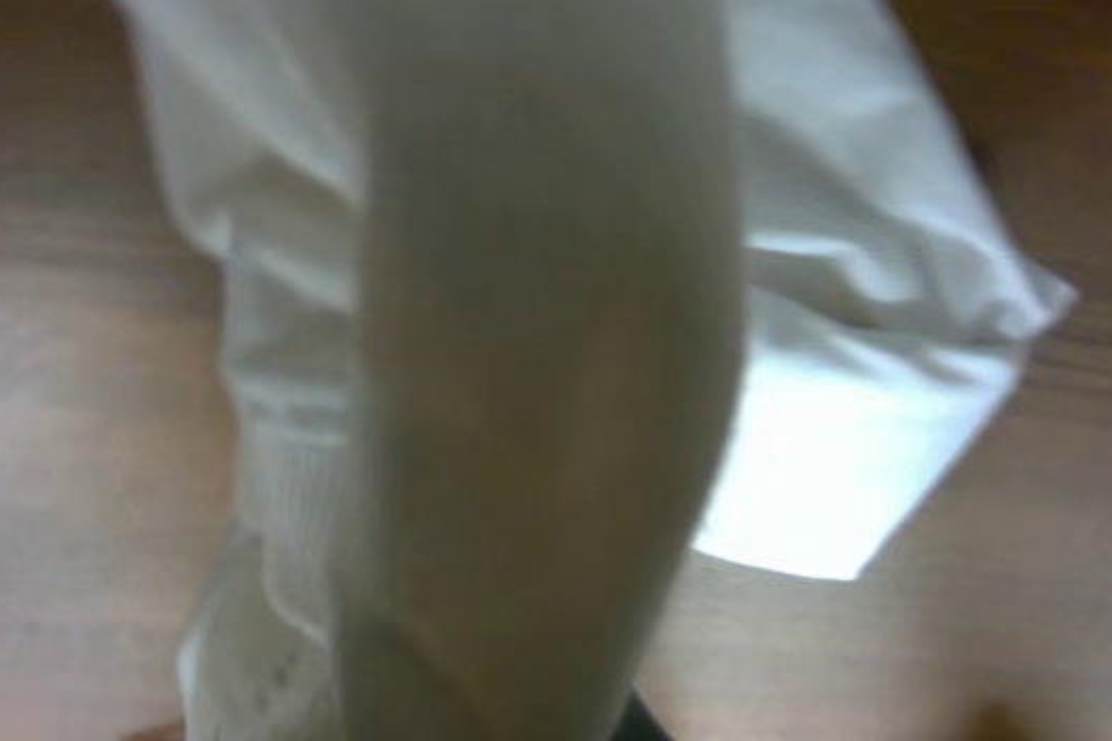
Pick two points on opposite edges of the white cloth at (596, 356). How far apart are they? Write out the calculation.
Real size: about 27.9 cm
Edges: (225, 359), (1024, 354)
Size in pixels = sqrt((1024 - 225)^2 + (359 - 354)^2) = 799 px
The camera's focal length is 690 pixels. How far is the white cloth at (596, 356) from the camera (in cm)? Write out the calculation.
Distance = focal length * real size / size in pixels = 690 * 27.9 / 799 = 24.1 cm
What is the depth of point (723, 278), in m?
0.217
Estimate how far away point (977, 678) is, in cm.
37.7
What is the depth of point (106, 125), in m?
0.189
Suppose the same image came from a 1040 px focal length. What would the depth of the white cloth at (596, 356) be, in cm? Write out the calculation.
Distance = focal length * real size / size in pixels = 1040 * 27.9 / 799 = 36.3 cm
